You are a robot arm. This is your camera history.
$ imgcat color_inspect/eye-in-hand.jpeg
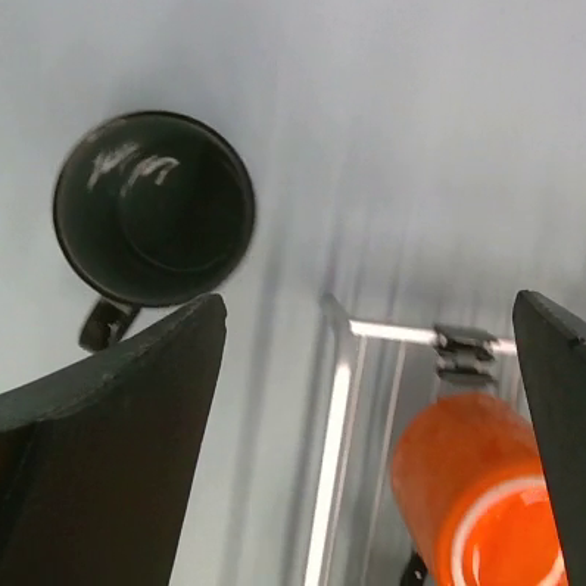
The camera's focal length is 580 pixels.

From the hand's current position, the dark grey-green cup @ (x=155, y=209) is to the left.
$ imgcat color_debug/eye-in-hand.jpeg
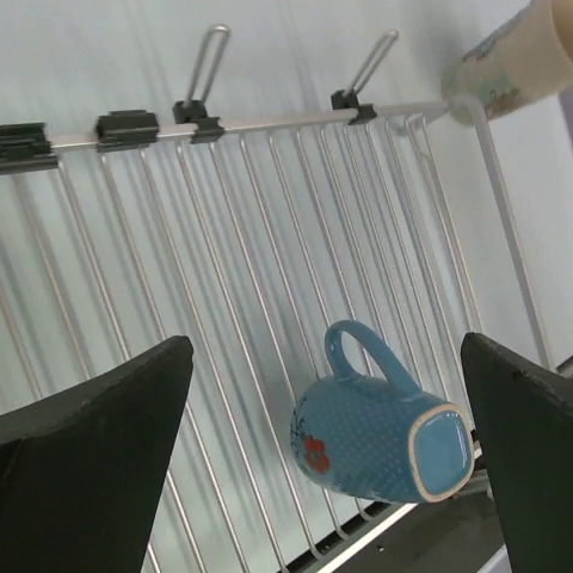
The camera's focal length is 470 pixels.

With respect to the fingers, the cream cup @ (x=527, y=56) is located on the right.
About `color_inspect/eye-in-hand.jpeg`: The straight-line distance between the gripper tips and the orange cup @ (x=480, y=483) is 14.4 centimetres.
